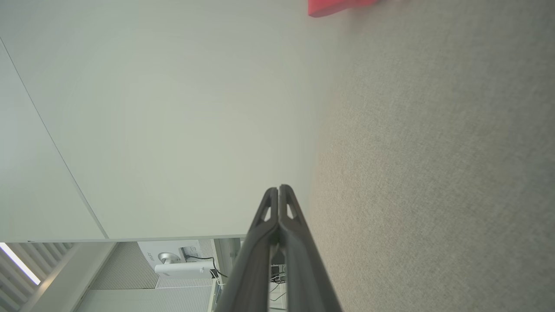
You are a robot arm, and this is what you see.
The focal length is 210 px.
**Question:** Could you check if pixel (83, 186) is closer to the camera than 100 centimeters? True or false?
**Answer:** True

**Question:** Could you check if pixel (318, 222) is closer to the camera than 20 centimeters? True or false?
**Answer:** False

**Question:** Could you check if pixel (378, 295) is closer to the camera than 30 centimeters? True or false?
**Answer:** True

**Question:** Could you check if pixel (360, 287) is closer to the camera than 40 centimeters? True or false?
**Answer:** True

